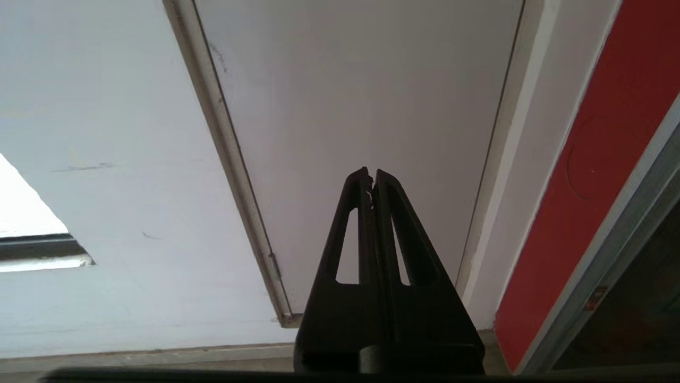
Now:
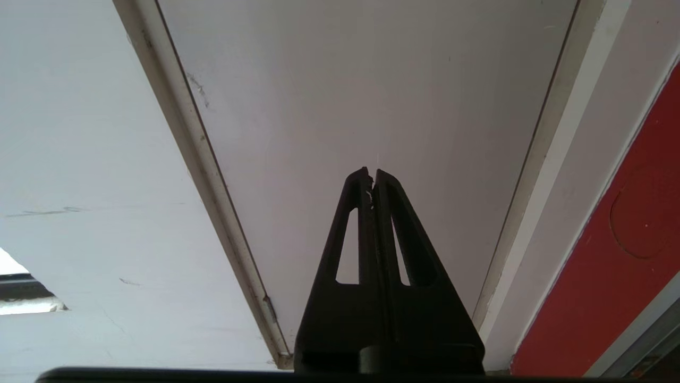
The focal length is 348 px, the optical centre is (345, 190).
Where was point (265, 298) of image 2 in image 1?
[271, 254]
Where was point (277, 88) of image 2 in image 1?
[284, 56]
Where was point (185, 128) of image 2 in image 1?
[205, 91]
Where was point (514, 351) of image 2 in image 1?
[497, 307]
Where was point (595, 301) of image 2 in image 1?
[557, 245]
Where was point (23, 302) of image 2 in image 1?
[55, 260]
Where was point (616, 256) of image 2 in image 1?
[572, 202]
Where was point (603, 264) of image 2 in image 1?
[562, 211]
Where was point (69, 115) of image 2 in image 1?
[110, 78]
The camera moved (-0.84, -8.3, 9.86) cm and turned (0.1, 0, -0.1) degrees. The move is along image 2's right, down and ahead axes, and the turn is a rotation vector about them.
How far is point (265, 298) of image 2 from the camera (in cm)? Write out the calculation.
Match in image 1: (271, 254)
Lens distortion: small
With the camera's turn undone = (271, 254) rotated by (-0.1, 0, 0.1) degrees = (271, 254)
Shift in y = 254 − 298 = -44 px
Pixels from centre = 254 − 190 = 64 px
Depth = (focal length × move down − pixels from centre × move ahead) ÷ shift = (348 × (-8.3) − 64 × 9.86) ÷ (-44) = (-2888.4 − 631.04) ÷ (-44) = -3519.44 ÷ (-44) = 80.0 cm
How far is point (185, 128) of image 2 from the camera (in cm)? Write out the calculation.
Match in image 1: (205, 91)
Lens distortion: small
With the camera's turn undone = (205, 91) rotated by (-0.1, 0, 0.1) degrees = (205, 91)
Shift in y = 91 − 128 = -37 px
Pixels from centre = 91 − 190 = -99 px
Depth = (focal length × move down − pixels from centre × move ahead) ÷ shift = (348 × (-8.3) − (-99) × 9.86) ÷ (-37) = (-2888.4 − (-976.14)) ÷ (-37) = -1912.26 ÷ (-37) = 51.7 cm
